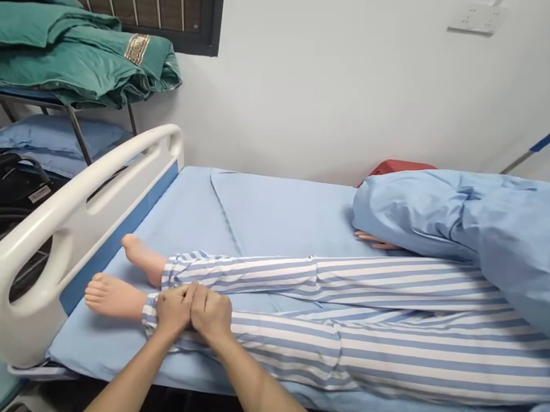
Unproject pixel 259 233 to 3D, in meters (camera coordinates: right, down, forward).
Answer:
(-0.053, 0.111, 0.756)

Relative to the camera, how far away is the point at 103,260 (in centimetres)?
50.4

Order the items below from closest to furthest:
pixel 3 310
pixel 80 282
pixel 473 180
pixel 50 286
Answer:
pixel 3 310 < pixel 50 286 < pixel 80 282 < pixel 473 180

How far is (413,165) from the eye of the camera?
65.38 inches

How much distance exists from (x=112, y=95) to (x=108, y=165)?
0.689 m

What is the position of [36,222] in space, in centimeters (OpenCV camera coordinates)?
(-35.1, 3.2, 31.3)

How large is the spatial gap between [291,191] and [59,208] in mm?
819

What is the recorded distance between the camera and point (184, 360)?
0.417 m

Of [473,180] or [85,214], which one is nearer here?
[85,214]

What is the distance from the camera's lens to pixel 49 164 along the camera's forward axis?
1.104 metres

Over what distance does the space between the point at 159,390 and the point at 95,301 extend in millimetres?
575

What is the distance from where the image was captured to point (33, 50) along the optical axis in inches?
26.68

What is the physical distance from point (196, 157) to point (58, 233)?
52.78 inches

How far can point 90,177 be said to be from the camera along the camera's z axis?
411mm

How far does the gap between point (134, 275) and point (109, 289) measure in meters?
0.153

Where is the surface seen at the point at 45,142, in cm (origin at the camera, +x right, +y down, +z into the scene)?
(-109.1, -40.6, 103.5)

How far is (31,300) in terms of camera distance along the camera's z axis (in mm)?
332

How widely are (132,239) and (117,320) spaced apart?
210 millimetres

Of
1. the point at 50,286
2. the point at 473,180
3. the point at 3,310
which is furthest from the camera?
the point at 473,180

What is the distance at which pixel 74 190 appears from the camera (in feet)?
1.238

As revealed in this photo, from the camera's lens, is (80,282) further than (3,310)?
Yes

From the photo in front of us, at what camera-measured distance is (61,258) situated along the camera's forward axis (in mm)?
378
